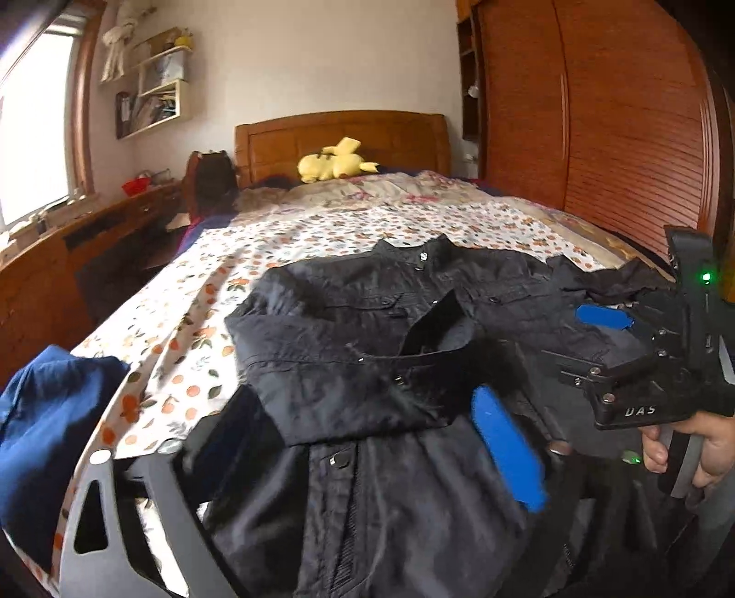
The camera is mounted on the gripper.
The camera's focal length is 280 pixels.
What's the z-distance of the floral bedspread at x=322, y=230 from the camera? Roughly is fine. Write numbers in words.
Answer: Eighty-four centimetres.
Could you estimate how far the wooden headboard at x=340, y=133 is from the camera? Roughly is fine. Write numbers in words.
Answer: One hundred sixty-three centimetres.
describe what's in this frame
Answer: A bedroom with a black jacket laid out on a patterned bed, one sleeve folded across it, gripper jaws in the foreground and a hand holding another gripper at right.
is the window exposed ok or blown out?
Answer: blown out, nearly pure white
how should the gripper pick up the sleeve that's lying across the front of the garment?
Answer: pinch the cuff edge gently, lift slowly
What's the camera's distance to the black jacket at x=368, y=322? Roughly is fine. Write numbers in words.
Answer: Forty centimetres.
